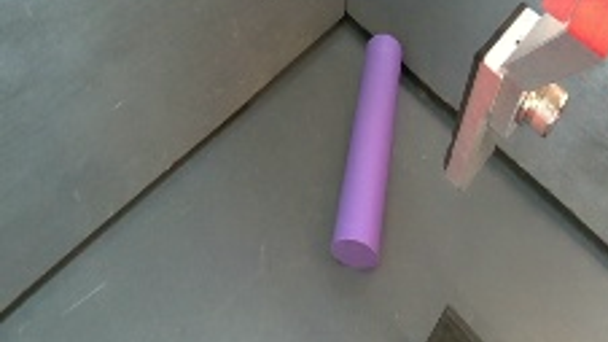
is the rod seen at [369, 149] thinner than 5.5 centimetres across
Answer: Yes.
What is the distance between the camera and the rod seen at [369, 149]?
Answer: Roughly 30.9 centimetres.
